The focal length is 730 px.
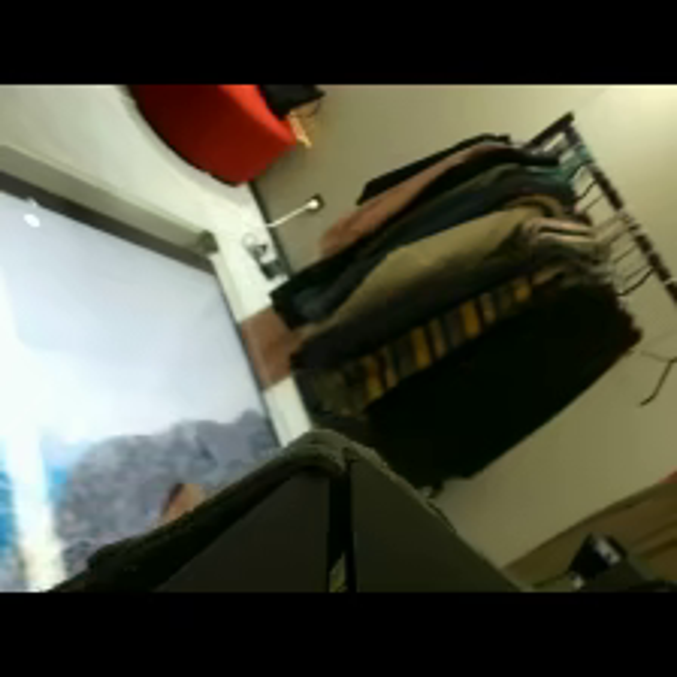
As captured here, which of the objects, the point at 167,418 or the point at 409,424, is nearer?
the point at 167,418

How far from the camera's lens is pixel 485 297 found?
139.0 centimetres

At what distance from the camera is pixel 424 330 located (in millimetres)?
1428

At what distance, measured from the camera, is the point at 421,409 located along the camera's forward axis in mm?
1570

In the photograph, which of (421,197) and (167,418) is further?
(421,197)

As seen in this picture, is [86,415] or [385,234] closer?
[86,415]

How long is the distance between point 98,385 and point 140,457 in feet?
0.373

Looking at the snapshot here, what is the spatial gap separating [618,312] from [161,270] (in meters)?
0.897

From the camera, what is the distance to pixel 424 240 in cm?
143.3

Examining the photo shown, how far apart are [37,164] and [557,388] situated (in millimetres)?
1119

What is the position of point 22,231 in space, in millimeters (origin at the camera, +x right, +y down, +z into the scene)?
(-417, -170, 1024)

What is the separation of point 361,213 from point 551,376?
21.03 inches

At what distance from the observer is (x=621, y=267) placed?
1.552 metres

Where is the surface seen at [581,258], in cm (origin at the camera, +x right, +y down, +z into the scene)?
(51.4, -18.0, 140.8)

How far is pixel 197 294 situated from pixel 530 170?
0.698 m

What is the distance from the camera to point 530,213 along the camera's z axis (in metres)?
1.390

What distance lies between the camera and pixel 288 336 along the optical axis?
5.102ft

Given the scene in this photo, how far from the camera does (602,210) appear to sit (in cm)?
154.2

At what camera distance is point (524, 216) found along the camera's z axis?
4.539 ft

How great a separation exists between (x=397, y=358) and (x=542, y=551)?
1.599 ft

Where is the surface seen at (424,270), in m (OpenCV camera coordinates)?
(0.210, -0.158, 1.420)
